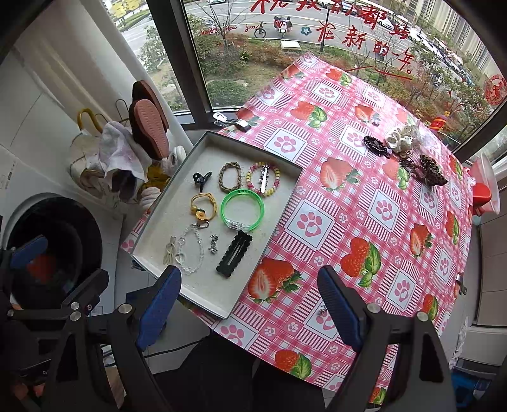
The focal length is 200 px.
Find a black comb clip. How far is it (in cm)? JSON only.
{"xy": [375, 146], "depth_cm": 37.7}
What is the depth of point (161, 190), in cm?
85.1
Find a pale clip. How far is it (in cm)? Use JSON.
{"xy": [170, 252], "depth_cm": 33.9}
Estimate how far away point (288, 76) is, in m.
0.45
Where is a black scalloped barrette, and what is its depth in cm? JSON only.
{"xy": [234, 254], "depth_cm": 33.1}
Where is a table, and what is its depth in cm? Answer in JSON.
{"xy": [374, 203], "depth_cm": 34.6}
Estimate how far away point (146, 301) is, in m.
0.08
